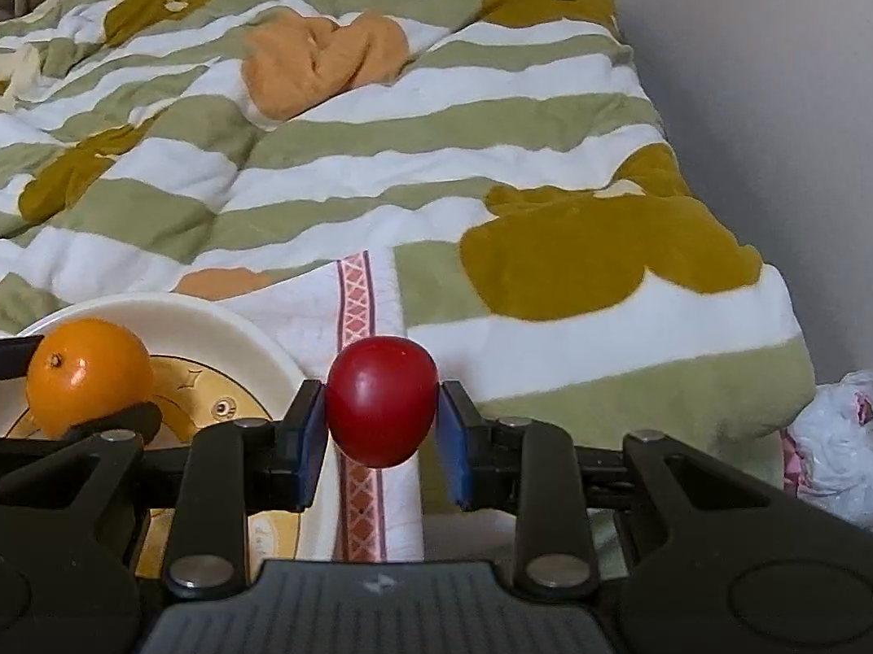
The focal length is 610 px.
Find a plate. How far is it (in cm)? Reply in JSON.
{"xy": [221, 369], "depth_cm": 26.8}
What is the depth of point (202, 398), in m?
0.264
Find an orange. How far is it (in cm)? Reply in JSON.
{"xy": [90, 369], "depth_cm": 22.1}
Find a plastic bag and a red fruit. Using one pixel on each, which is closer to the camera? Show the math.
Plastic bag: at (855, 432), depth ≈ 44.1 cm
Red fruit: at (384, 377), depth ≈ 13.7 cm
Depths: 13.7 < 44.1
Closer to the camera: red fruit
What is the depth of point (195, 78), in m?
0.780
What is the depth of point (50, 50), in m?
0.913
